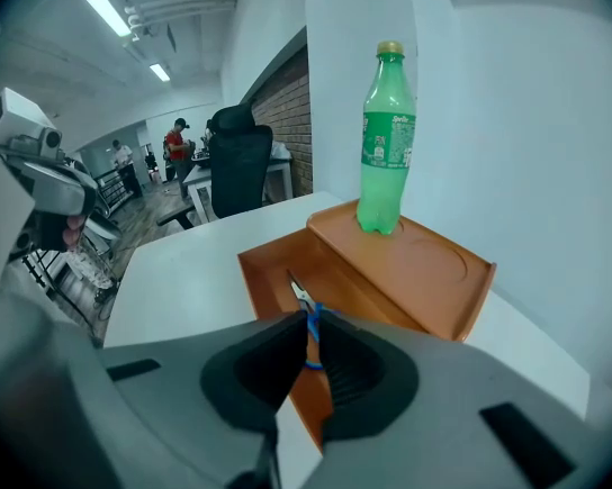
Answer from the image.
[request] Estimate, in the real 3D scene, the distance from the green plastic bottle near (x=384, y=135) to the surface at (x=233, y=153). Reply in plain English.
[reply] Estimated: 85.9 cm.
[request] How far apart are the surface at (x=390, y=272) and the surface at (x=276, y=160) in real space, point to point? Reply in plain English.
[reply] 124.7 cm or so.
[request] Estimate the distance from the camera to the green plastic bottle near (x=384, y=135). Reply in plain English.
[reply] Maybe 14.5 cm.
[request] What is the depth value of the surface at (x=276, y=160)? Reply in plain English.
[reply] Roughly 117.9 cm from the viewpoint.
